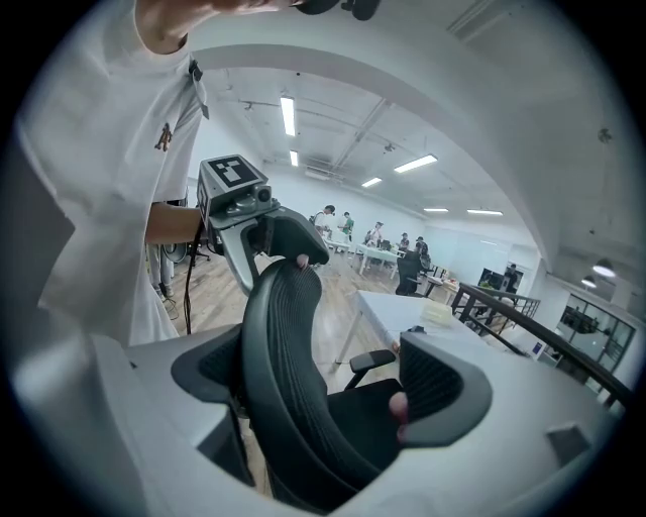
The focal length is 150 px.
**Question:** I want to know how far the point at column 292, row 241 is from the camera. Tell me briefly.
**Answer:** 0.23 meters from the camera.

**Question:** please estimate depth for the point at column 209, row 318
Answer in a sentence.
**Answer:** I'd estimate 1.25 meters.

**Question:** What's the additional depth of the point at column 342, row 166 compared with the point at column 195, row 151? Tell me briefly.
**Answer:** 3.06 meters more distance.

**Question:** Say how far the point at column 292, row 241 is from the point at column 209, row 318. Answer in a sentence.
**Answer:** The distance is about 1.62 meters.

